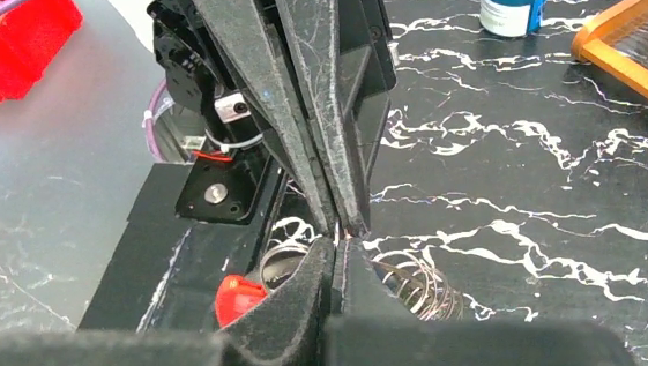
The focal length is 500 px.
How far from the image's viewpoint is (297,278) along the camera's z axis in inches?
4.25

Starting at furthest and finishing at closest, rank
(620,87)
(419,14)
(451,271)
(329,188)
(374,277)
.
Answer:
(419,14), (620,87), (451,271), (329,188), (374,277)

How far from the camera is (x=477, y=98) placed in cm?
45.9

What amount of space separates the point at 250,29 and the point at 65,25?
0.575m

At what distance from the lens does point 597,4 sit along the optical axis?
0.509m

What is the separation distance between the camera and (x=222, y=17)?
0.510ft

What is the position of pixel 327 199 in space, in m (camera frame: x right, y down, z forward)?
(0.001, 0.005, 0.149)

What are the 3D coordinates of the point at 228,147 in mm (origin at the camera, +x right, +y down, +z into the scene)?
(-84, -32, 454)

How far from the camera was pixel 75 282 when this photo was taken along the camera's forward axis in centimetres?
42.0

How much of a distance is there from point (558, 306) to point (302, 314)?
30.5 centimetres

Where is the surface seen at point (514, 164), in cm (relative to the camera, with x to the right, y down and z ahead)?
(16.0, -1.5, 40.9)

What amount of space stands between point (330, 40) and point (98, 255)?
1.161 ft

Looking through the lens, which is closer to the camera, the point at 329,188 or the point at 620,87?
the point at 329,188

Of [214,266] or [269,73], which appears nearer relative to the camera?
[269,73]

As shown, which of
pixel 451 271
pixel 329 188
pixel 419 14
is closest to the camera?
pixel 329 188

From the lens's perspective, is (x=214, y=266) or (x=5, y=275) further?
(x=5, y=275)

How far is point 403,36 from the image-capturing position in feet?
1.741

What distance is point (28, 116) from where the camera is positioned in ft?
1.844

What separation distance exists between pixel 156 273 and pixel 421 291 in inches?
8.28

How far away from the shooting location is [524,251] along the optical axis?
36.2cm

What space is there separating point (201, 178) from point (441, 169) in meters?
0.211

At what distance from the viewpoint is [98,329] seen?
388 millimetres

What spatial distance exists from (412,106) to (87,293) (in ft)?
1.052
